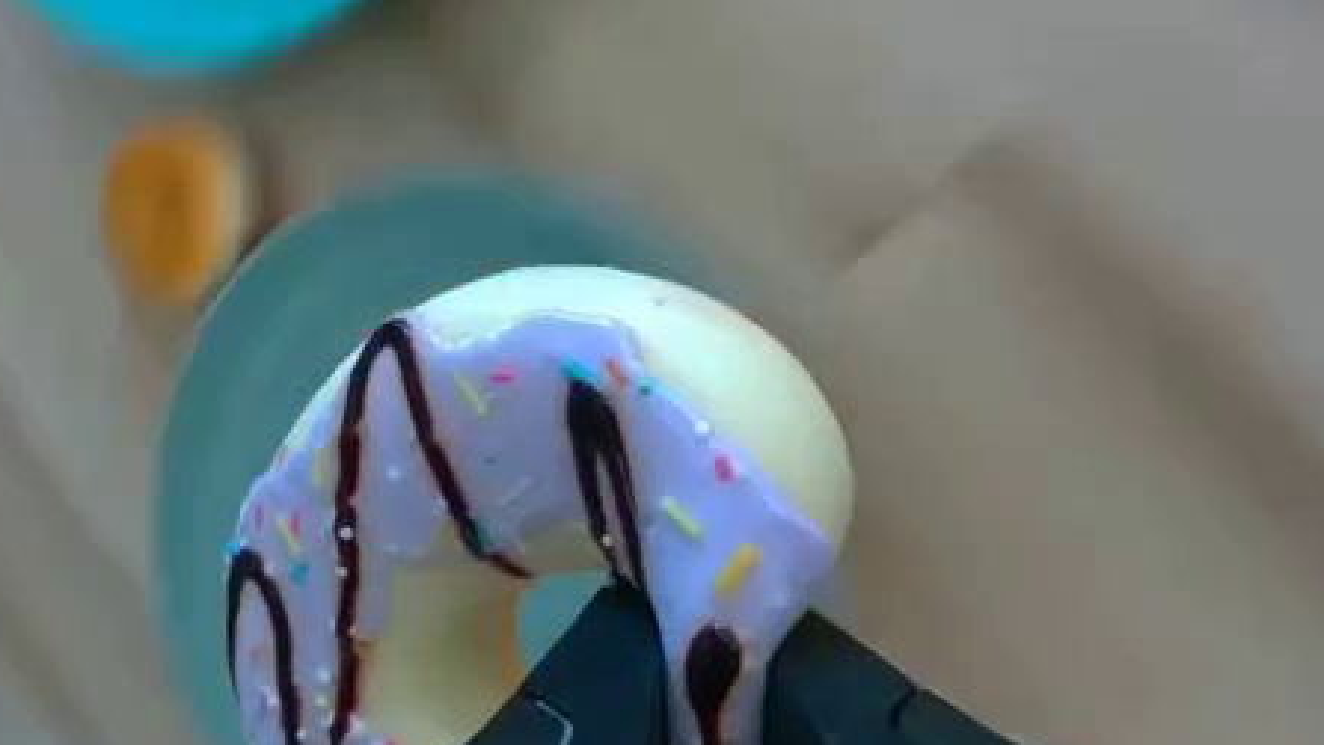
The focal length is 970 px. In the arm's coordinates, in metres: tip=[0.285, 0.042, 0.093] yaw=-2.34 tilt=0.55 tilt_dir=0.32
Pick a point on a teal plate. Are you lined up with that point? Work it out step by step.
Teal plate: pixel (420, 235)
Spot straight below the gripper: (906, 501)
Error right in the picture ≈ -0.114 m
Error up in the picture ≈ 0.058 m
Picture right, in the arm's axes = (cos(yaw), sin(yaw)) = (cos(-2.34), sin(-2.34)) = (-0.696, -0.718)
Picture up, in the arm's axes = (-sin(yaw), cos(yaw)) = (0.718, -0.696)
Move = error right × picture right + error up × picture up = -0.114 × (-0.696, -0.718) + 0.058 × (0.718, -0.696) = (0.121, 0.041) m
New position = tip + move = (0.285, 0.042) + (0.121, 0.041) = (0.406, 0.083) m
Length of the move = √(0.121² + 0.041²) = 0.128 m
Lined up (within 0.02 m)? 0.128 ≥ 0.02, so no
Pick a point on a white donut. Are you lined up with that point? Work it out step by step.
White donut: pixel (571, 384)
Spot straight below the gripper: (906, 501)
Error right in the picture ≈ -0.008 m
Error up in the picture ≈ 0.027 m
Picture right, in the arm's axes = (cos(yaw), sin(yaw)) = (cos(-2.34), sin(-2.34)) = (-0.696, -0.718)
Picture up, in the arm's axes = (-sin(yaw), cos(yaw)) = (0.718, -0.696)
Move = error right × picture right + error up × picture up = -0.008 × (-0.696, -0.718) + 0.027 × (0.718, -0.696) = (0.025, -0.013) m
New position = tip + move = (0.285, 0.042) + (0.025, -0.013) = (0.310, 0.029) m
Length of the move = √(0.025² + (-0.013)²) = 0.028 m
Lined up (within 0.02 m)? 0.028 ≥ 0.02, so no
